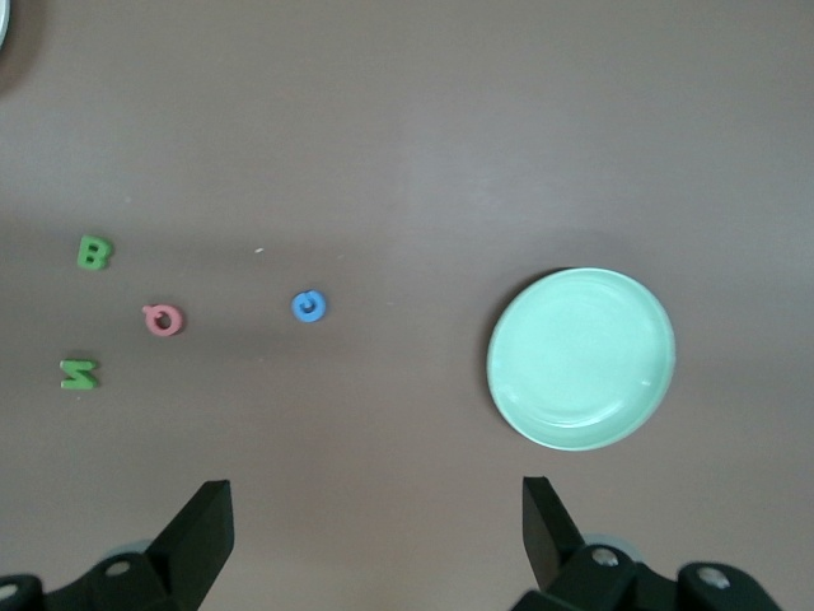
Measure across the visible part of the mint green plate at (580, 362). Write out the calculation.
Physical size ≈ 19.6 cm
Opposite edges: (581, 269), (581, 449)
Size in pixels = 449 - 269 = 180 px
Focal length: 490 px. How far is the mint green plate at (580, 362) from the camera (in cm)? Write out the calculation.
Distance from the camera = focal length × physical size / size in pixels = 490 × 19.6 / 180 = 53.4 cm
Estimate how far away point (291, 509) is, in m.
0.54
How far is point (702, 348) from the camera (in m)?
0.55
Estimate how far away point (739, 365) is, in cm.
55.1
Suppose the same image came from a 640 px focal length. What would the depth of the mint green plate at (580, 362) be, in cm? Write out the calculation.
Distance from the camera = focal length × physical size / size in pixels = 640 × 19.6 / 180 = 69.7 cm
